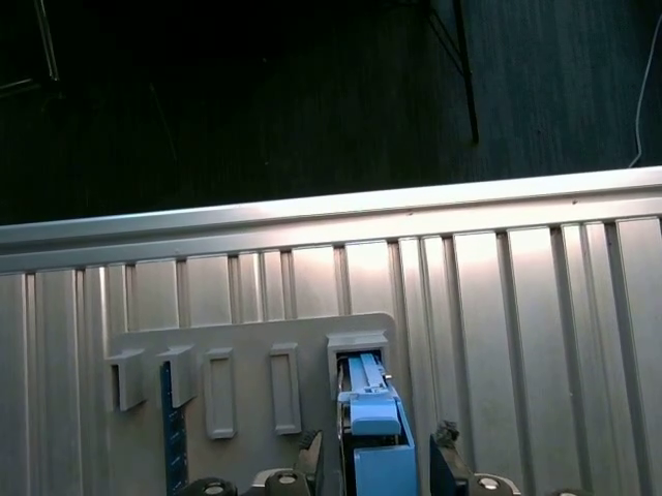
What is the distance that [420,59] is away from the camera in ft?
3.56

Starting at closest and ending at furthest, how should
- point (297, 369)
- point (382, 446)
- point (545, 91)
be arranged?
point (382, 446), point (297, 369), point (545, 91)

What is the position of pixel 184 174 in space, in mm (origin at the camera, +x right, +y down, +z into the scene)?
(-390, -209, 1090)

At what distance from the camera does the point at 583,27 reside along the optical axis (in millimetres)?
1082

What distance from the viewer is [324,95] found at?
42.80 inches

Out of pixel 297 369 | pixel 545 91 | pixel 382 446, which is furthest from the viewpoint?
pixel 545 91

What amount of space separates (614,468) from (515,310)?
13.0 centimetres

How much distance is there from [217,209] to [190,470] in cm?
18.6

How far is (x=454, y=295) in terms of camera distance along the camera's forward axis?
297mm

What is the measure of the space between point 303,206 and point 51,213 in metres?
1.10

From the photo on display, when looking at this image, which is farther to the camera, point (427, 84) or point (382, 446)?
point (427, 84)

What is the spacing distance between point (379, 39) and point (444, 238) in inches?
38.29

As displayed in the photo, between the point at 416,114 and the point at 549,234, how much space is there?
0.85 m

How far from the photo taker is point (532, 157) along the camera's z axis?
41.49 inches

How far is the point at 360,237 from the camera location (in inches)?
11.79

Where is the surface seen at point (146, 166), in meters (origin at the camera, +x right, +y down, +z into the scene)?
(-0.497, -0.231, 1.097)

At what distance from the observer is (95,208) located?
3.600ft

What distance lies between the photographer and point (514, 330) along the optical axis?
293 mm

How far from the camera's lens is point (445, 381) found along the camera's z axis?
29.2 cm

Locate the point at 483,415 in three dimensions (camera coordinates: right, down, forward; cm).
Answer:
(10.9, 11.7, 29.0)

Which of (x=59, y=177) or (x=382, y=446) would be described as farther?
(x=59, y=177)

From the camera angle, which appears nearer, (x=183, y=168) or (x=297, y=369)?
(x=297, y=369)

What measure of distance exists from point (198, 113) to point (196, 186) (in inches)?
7.92
